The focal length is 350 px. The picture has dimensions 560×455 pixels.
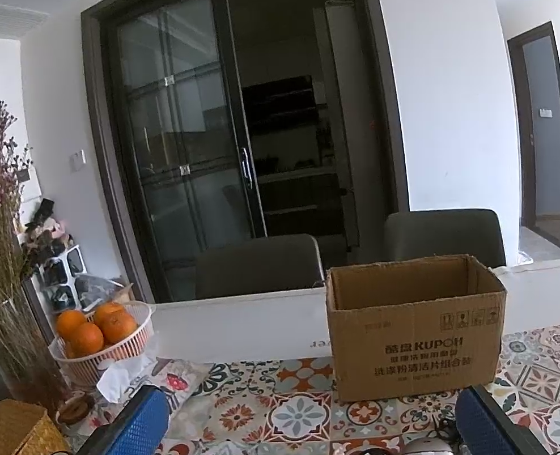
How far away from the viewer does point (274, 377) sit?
0.52m

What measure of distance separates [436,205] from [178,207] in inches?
52.39

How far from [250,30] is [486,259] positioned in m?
2.72

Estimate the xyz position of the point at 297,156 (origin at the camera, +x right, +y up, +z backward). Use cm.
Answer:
(15.7, 66.7, -320.0)

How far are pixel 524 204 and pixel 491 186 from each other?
2.40m

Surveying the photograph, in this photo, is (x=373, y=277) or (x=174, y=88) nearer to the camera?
(x=373, y=277)

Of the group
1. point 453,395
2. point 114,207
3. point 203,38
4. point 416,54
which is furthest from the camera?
point 114,207

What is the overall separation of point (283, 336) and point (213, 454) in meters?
0.30

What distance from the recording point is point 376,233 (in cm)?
181.3

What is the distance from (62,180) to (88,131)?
1.138ft

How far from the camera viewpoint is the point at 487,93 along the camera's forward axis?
1.35 metres

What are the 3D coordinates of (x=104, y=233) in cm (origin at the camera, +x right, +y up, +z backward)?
(-101.1, 0.0, -183.6)

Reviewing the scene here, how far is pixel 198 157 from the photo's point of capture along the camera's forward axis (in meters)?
1.78

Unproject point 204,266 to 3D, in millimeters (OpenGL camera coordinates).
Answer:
(-213, -106, -966)

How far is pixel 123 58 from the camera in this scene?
5.508ft

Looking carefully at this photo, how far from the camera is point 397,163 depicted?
4.940 feet

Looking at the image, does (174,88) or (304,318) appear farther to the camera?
(174,88)

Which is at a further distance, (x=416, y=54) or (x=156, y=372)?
(x=416, y=54)

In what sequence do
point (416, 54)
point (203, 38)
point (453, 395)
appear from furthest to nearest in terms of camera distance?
point (203, 38) > point (416, 54) > point (453, 395)

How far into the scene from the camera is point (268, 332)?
0.67 metres

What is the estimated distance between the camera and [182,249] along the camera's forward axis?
192.6cm

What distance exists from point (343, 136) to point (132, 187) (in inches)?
46.07

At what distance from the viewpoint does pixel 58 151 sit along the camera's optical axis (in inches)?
69.08
